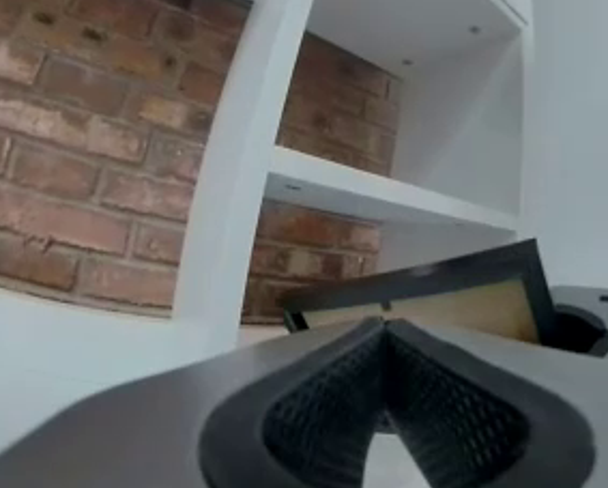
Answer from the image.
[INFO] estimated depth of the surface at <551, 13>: 0.492 m
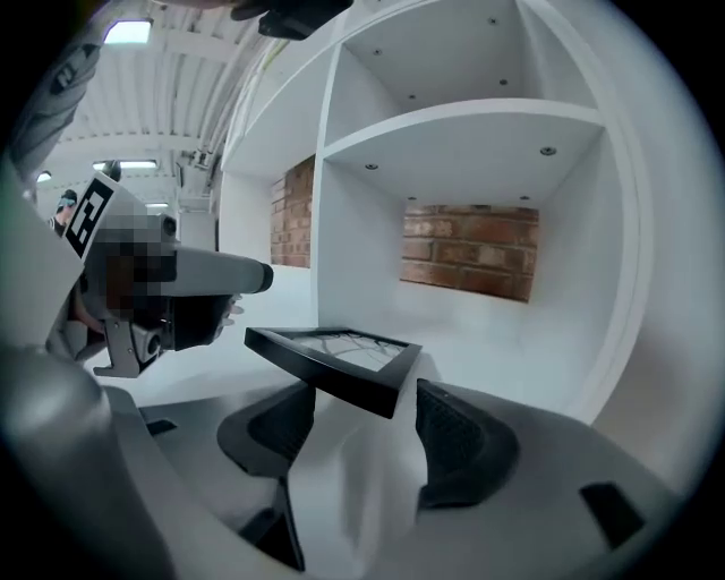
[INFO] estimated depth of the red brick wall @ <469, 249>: 0.410 m
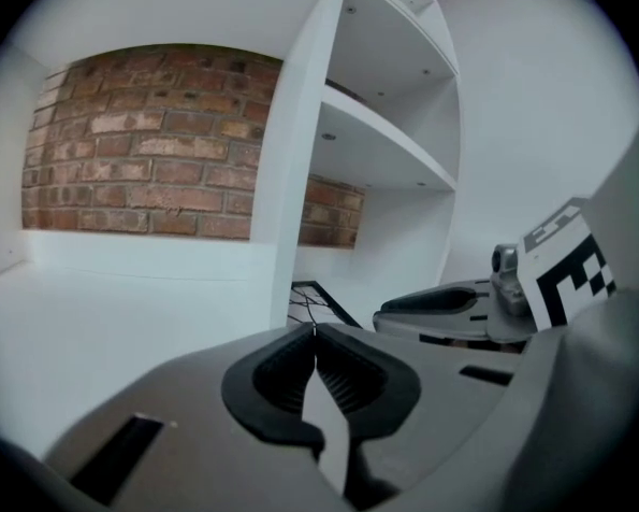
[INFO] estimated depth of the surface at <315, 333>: 0.099 m
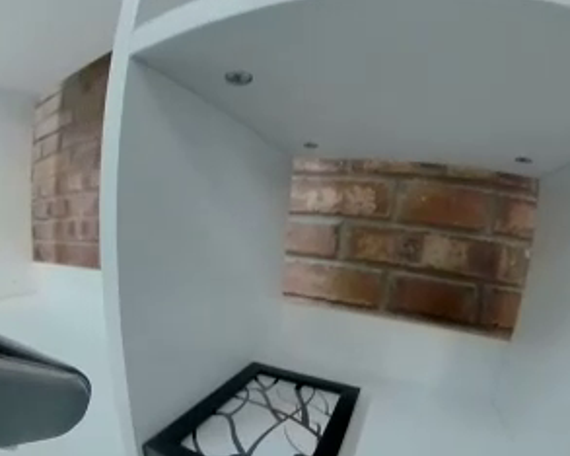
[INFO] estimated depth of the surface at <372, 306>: 0.533 m
